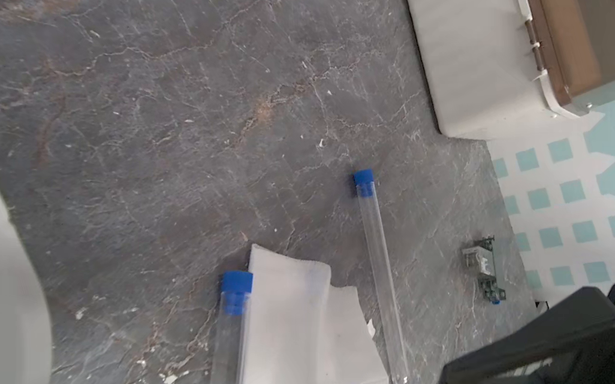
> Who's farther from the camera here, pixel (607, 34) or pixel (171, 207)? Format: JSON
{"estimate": "pixel (607, 34)"}
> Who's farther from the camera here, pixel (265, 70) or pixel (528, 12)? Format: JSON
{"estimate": "pixel (528, 12)"}
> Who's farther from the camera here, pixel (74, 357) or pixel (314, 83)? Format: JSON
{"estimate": "pixel (314, 83)"}
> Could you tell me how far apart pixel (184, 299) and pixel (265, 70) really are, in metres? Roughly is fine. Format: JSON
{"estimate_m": 0.15}
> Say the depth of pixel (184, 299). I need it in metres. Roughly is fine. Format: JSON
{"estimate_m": 0.21}
